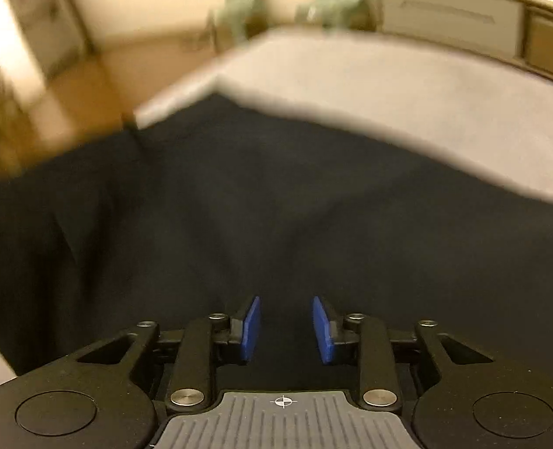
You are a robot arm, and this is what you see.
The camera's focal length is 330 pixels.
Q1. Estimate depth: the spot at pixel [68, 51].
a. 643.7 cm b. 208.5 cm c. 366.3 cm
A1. c

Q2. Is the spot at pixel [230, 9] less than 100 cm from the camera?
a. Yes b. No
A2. b

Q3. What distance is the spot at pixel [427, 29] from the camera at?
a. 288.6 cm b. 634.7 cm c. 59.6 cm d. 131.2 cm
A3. d

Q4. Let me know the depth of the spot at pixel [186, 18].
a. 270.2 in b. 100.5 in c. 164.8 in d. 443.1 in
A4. b

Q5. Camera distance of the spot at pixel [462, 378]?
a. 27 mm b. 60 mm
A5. b

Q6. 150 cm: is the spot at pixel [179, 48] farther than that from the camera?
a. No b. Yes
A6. b

